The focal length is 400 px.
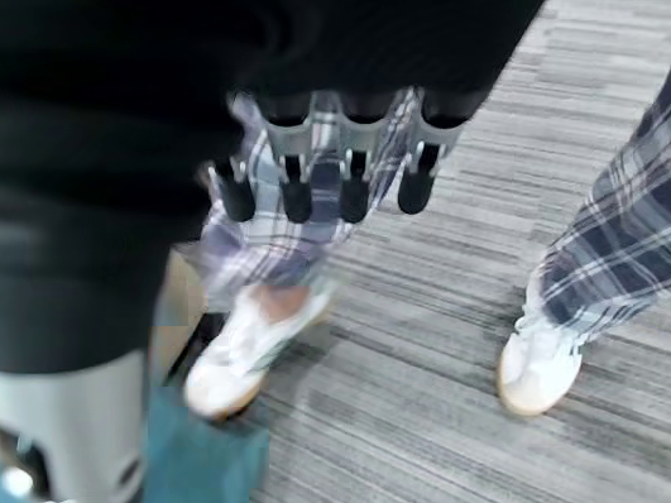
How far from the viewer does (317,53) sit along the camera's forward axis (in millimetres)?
71

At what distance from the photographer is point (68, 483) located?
2.52 inches

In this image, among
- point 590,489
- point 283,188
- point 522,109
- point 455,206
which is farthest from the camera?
point 522,109

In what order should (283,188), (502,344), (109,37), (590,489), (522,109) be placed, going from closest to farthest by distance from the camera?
(109,37), (283,188), (590,489), (502,344), (522,109)

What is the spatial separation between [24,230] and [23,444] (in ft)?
0.11

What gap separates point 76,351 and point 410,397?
1.774 feet

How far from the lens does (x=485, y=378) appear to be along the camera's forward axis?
54.5cm

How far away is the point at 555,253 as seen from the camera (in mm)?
458

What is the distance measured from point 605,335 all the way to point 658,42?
2.259 feet

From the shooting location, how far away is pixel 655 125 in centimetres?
29.6

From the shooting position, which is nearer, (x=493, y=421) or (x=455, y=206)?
(x=493, y=421)

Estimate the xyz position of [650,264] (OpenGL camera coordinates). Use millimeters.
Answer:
(265, -12, -340)

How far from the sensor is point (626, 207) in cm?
33.6

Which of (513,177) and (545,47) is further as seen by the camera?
(545,47)

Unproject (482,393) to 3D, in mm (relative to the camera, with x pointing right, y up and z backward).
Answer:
(200, -195, -534)

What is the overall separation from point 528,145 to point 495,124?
80 millimetres

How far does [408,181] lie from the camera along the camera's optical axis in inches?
6.19

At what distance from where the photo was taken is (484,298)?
611 millimetres

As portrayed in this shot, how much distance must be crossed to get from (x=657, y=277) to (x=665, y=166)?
0.357 feet

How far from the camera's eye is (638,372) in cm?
52.7

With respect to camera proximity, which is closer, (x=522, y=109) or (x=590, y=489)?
(x=590, y=489)

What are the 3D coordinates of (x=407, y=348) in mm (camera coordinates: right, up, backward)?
(107, -144, -584)

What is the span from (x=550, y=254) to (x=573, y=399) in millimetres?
207
